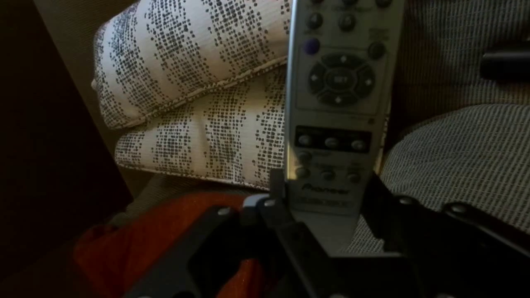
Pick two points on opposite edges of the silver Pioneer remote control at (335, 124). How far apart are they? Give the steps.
Real size ≈ 4.3 cm
Edge pixels: (285, 120), (383, 128)
Size in pixels = √((383 − 285)² + (128 − 120)²) = 98 px
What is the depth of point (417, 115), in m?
0.507
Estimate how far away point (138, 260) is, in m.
0.597
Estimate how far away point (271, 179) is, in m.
0.151
